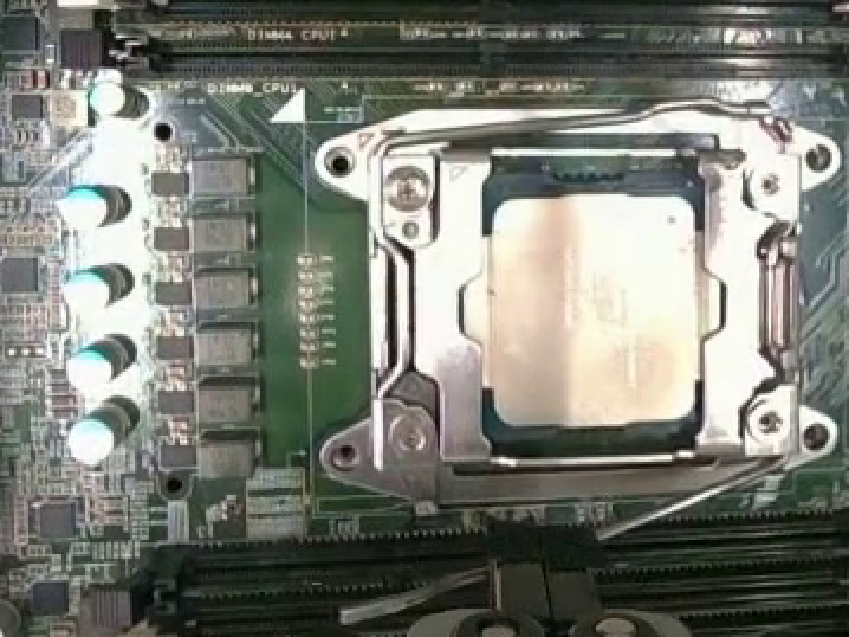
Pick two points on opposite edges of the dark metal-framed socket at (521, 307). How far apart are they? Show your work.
Physical span ~ 8.4 cm
Edge pixels: (370, 310), (798, 303)
Apparent span = sqrt((798 - 370)**2 + (310 - 303)**2) = 428 px
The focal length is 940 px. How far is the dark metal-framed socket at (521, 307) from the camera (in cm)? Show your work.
Distance = focal length * physical span / apparent span = 940 * 8.4 / 428 = 18.4 cm
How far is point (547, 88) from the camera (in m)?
0.182
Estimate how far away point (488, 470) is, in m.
0.182
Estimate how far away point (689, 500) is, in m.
0.189
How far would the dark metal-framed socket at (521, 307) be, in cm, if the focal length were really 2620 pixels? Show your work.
Distance = focal length * physical span / apparent span = 2620 * 8.4 / 428 = 51.4 cm
